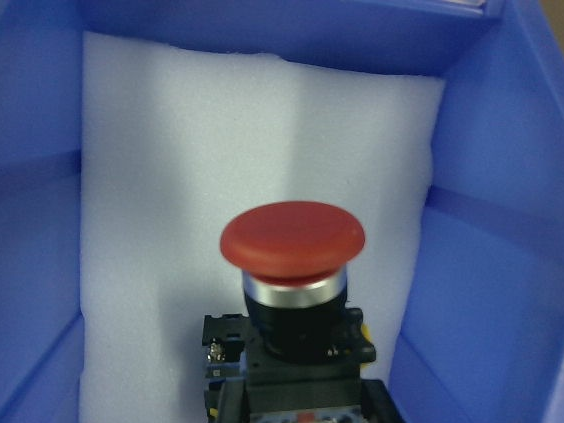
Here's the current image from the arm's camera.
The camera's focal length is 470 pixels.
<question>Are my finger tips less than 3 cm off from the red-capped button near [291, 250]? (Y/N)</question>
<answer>N</answer>
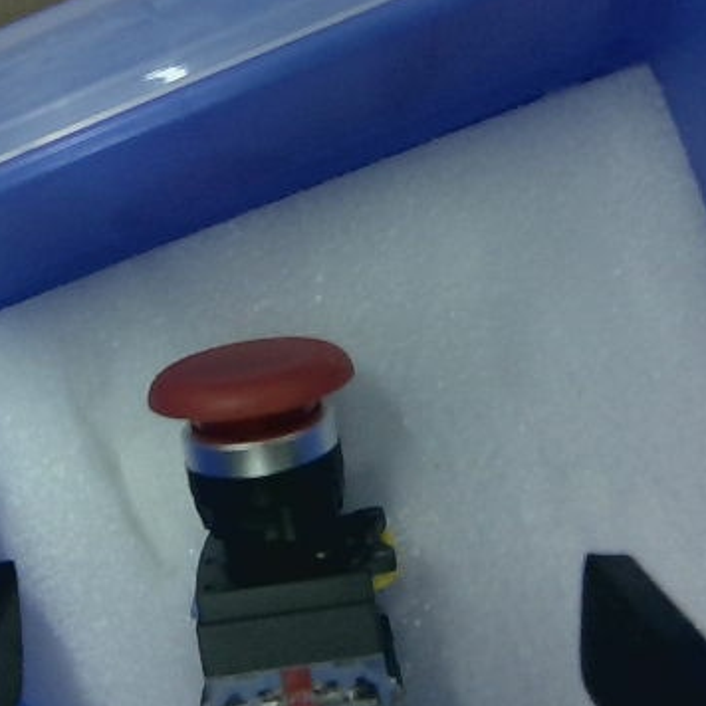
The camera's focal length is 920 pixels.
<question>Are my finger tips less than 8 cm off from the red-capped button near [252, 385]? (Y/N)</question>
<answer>Y</answer>
